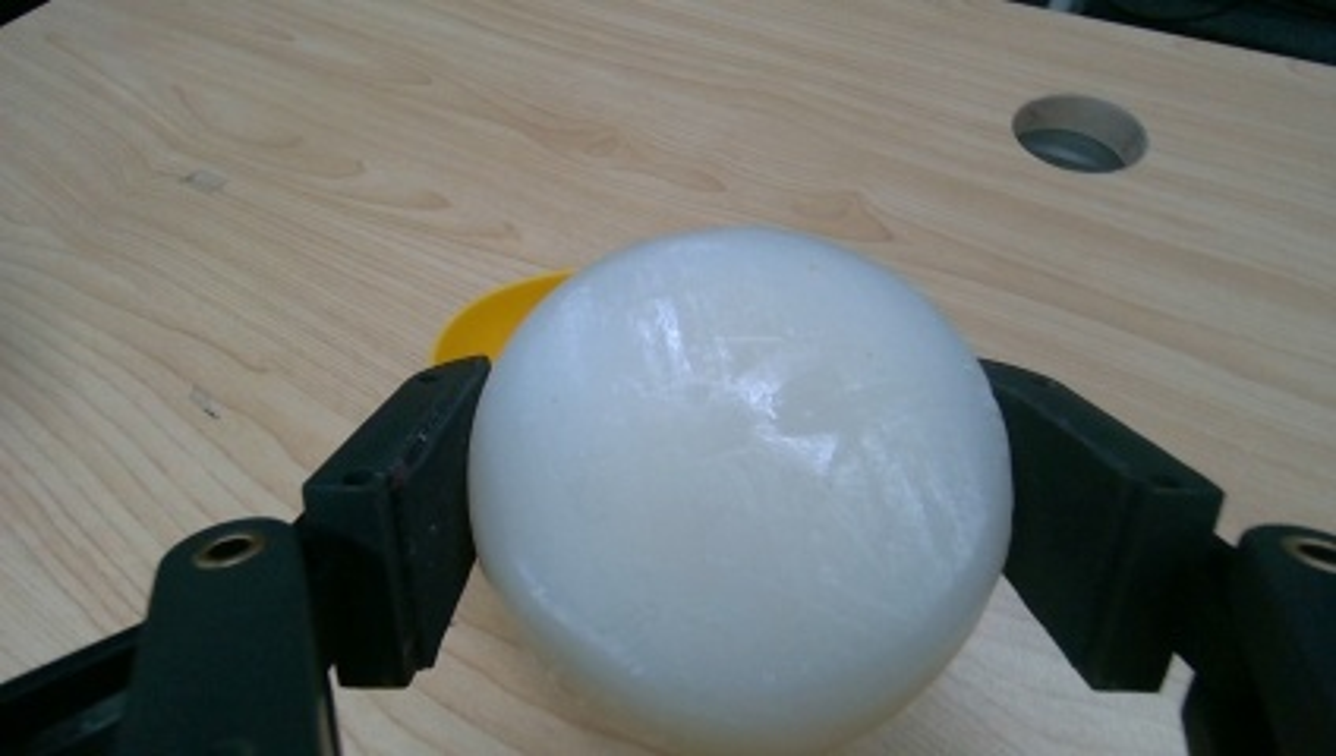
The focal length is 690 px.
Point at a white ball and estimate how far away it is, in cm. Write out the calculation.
Location: (738, 467)
Opposite edges: (471, 491), (1009, 491)
Size in the image = 1009 - 471 = 538 px
Physical size ≈ 6.2 cm
Depth = focal length · physical size / size in the image = 690 · 6.2 / 538 = 8.0 cm
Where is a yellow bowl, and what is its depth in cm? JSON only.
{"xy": [474, 335], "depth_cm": 17.2}
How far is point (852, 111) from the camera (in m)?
0.292
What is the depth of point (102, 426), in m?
0.230
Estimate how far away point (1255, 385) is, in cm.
20.5
